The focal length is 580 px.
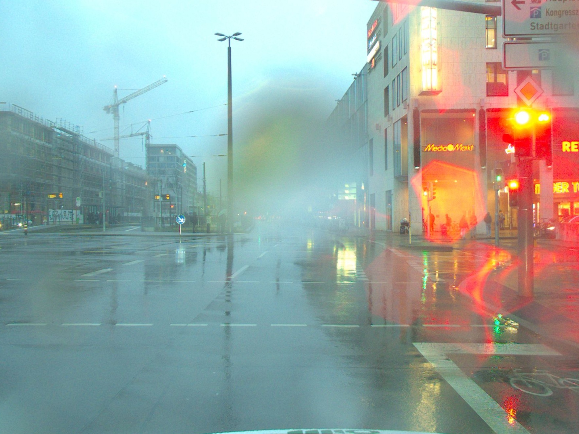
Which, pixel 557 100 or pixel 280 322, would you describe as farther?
pixel 557 100

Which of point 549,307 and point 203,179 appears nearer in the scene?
point 549,307

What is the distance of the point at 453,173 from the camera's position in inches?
1903

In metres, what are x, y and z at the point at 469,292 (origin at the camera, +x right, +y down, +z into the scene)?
(3.51, 1.40, 11.33)

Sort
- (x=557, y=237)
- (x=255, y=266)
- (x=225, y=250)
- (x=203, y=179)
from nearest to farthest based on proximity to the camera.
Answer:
(x=255, y=266)
(x=557, y=237)
(x=203, y=179)
(x=225, y=250)

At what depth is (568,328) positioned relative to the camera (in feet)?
25.2

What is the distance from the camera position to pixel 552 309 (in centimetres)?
970

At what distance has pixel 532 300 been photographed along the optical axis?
1027 centimetres

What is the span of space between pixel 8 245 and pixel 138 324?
3738 cm

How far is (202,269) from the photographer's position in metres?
39.4

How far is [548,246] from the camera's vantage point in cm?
2353

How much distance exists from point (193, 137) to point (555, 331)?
133ft

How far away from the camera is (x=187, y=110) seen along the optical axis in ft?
127

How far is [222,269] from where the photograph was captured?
130ft

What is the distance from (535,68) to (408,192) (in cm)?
4096

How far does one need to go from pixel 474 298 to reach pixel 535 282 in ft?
8.05

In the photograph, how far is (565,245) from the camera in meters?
23.9

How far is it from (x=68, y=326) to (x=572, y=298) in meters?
8.31

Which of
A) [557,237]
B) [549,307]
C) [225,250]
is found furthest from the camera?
[225,250]

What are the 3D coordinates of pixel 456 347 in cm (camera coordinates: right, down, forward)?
(193, 144, 669)

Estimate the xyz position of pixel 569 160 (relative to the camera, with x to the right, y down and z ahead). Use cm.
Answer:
(2329, -446, 4798)

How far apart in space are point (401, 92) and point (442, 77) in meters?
38.3

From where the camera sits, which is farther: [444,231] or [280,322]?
[444,231]
